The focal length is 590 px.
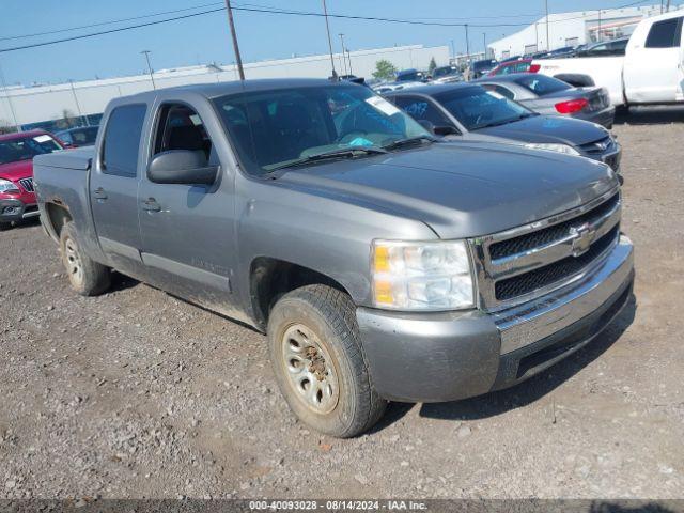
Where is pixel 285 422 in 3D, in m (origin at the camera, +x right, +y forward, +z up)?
(-0.32, 3.39, -0.95)

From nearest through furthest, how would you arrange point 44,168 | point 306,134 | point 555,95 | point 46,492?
point 46,492, point 306,134, point 44,168, point 555,95

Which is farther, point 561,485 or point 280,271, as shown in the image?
point 280,271

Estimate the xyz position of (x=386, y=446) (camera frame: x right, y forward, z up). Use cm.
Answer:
(23, 305, -98)

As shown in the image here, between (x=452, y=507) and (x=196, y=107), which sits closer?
(x=452, y=507)

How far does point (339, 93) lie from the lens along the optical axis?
4.21 m

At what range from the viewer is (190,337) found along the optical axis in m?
4.70

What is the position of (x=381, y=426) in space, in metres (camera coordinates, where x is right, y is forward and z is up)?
(0.21, 3.20, -0.92)

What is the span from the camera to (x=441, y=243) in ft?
8.25

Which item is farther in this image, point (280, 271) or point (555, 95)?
point (555, 95)

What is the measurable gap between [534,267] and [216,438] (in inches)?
76.9

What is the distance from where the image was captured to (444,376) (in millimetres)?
2590

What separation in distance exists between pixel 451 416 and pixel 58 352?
128 inches

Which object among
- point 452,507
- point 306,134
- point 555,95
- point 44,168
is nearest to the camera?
point 452,507

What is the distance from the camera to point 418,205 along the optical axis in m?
2.66

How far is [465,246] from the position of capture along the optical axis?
2.52m

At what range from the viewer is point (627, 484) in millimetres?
2555

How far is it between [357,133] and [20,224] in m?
9.55

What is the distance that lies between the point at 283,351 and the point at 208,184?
1074mm

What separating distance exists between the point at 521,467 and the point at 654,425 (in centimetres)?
73

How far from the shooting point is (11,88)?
73.8 m

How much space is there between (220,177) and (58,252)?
18.8ft

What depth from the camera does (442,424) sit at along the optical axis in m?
3.18
